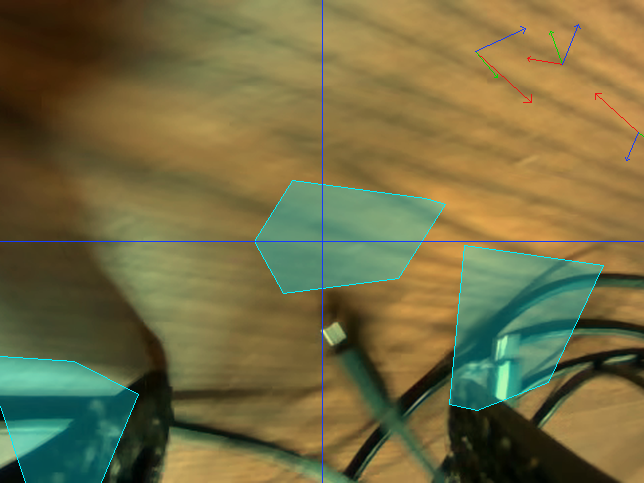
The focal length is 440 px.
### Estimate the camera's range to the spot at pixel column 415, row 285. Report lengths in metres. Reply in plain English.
The depth of the spot at pixel column 415, row 285 is 0.116 meters.

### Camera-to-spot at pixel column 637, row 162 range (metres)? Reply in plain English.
The spot at pixel column 637, row 162 sits 0.125 meters from the camera.

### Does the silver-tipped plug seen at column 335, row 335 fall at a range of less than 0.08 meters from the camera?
No

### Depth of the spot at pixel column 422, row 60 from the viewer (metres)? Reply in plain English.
The depth of the spot at pixel column 422, row 60 is 0.080 meters.

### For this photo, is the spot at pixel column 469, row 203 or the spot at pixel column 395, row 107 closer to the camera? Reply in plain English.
Of the spot at pixel column 469, row 203 and the spot at pixel column 395, row 107, the camera is closer to the spot at pixel column 395, row 107.

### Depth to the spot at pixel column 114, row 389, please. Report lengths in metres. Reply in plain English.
The camera sees the spot at pixel column 114, row 389 at a depth of 0.094 meters.

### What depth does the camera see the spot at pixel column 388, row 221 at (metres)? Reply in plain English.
The spot at pixel column 388, row 221 lies at roughly 0.099 meters from the camera.

